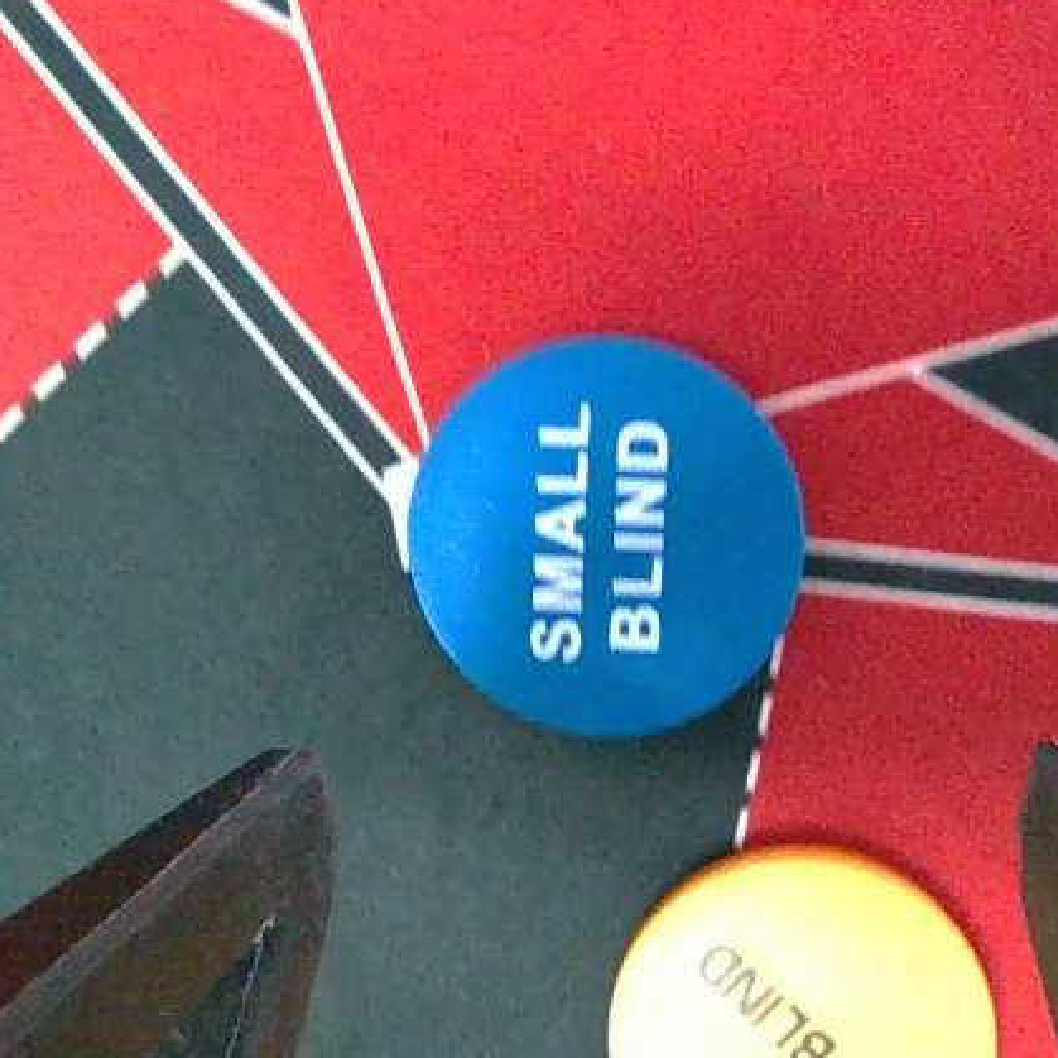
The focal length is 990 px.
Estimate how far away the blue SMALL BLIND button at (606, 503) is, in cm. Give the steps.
Physical size ~ 4.8 cm
Endpoints: (606, 339), (606, 736)
Size in pixels = 736 - 339 = 397 px
Distance = focal length * physical size / size in pixels = 990 * 4.8 / 397 = 12.0 cm
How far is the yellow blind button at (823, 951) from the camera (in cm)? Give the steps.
Physical size ~ 4.4 cm
Endpoints: (627, 951), (975, 951)
Size in pixels = 975 - 627 = 348 px
Distance = focal length * physical size / size in pixels = 990 * 4.4 / 348 = 12.5 cm
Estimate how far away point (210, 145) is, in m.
0.121
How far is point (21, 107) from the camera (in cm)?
12.2
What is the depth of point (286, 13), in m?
0.120
